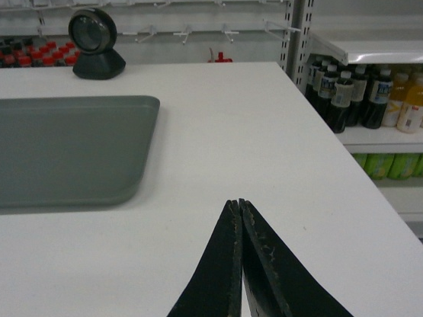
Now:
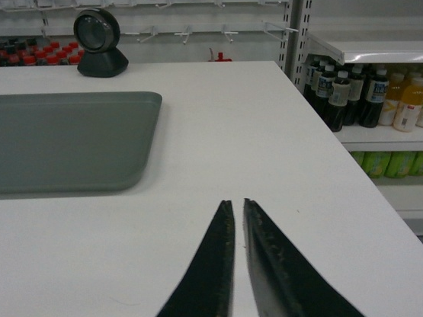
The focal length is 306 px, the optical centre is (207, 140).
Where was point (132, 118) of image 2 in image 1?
[128, 124]
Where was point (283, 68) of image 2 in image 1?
[284, 68]
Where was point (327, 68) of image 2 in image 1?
[329, 69]
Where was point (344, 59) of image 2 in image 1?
[348, 60]
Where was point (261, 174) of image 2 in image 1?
[265, 185]
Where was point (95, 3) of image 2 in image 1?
[92, 2]
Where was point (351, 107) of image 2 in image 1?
[354, 108]
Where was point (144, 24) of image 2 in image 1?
[142, 23]
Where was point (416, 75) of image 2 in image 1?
[421, 76]
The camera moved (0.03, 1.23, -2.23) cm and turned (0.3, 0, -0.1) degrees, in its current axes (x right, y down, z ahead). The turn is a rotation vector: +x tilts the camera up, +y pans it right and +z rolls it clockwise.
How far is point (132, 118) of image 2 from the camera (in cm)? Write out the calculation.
Match in image 1: (128, 124)
Lens distortion: small
Without the rotation = (128, 124) rotated by (-0.3, 0, 0.1) degrees = (128, 125)
Shift in y = 125 − 118 = 7 px, too small to triangulate
Depth by eye ≈ 47.7 cm
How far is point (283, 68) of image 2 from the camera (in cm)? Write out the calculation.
Match in image 1: (284, 68)
Lens distortion: small
Without the rotation = (284, 68) rotated by (-0.3, 0, 0.1) degrees = (284, 70)
Shift in y = 70 − 68 = 2 px, too small to triangulate
Depth by eye ≈ 124.8 cm
